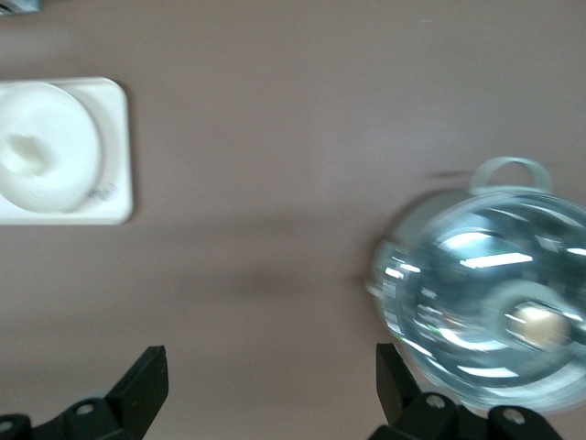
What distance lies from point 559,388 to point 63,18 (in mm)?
826

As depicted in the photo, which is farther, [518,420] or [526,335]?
[526,335]

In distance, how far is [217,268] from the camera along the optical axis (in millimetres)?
547

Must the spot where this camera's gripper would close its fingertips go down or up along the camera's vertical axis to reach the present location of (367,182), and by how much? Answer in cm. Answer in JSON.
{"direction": "up", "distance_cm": 11.5}

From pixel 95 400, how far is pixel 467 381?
0.42 meters

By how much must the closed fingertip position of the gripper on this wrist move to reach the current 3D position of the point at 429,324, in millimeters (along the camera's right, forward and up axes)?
(174, 264, -66)

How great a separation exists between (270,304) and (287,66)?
1.150 ft

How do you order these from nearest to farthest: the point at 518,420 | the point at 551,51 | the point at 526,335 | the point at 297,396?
the point at 518,420 < the point at 526,335 < the point at 551,51 < the point at 297,396

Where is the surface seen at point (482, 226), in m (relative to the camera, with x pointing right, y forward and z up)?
(0.245, 0.462, -0.007)

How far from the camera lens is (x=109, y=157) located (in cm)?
54.5

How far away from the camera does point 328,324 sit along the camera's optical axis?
535mm

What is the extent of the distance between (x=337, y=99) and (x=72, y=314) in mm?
550

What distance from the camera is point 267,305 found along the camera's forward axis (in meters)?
0.54

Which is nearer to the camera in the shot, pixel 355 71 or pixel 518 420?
pixel 518 420

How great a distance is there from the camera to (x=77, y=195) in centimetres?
56.0

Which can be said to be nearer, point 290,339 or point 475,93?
point 475,93

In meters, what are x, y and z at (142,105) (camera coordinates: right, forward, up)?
(-0.231, 0.533, 0.175)

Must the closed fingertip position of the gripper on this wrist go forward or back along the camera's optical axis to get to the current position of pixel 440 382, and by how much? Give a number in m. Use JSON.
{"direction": "forward", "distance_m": 0.231}

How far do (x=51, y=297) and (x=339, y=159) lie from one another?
20.70 inches

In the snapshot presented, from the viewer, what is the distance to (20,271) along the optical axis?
59.2 centimetres

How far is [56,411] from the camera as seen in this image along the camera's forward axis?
61.3 cm

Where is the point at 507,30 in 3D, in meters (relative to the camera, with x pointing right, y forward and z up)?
(0.278, 0.459, 0.249)

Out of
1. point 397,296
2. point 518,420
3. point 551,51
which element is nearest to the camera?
point 518,420

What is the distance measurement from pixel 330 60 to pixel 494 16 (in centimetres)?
21.8

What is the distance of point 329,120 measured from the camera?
0.50m

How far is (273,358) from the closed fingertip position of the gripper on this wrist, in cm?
41.9

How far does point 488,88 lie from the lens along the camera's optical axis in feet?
1.54
